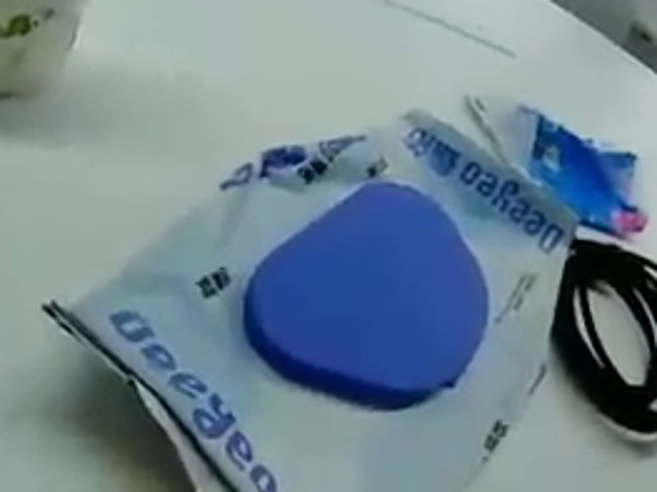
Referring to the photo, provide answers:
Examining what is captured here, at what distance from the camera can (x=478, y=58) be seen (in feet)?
1.472

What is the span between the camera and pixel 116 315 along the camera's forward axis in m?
0.120

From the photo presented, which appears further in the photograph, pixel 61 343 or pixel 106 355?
pixel 61 343

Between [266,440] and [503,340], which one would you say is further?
[503,340]

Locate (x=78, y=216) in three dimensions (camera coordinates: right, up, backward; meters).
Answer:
(-0.083, 0.012, -0.162)

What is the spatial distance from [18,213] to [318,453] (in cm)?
12.2

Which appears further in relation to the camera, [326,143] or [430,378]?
[326,143]

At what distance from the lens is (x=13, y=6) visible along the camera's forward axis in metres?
0.153

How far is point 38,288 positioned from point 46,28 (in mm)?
104

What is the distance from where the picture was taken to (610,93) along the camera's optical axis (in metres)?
0.658

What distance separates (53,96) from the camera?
0.197 metres

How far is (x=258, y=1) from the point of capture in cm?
33.9

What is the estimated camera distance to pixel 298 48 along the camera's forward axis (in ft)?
1.008

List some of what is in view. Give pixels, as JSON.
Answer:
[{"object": "clear packet", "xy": [350, 333]}]

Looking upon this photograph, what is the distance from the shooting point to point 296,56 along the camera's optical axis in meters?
0.298

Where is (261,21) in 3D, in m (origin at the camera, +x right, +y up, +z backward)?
(-0.042, 0.145, -0.316)

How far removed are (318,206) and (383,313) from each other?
2.20 inches

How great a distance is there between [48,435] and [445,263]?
15.3cm
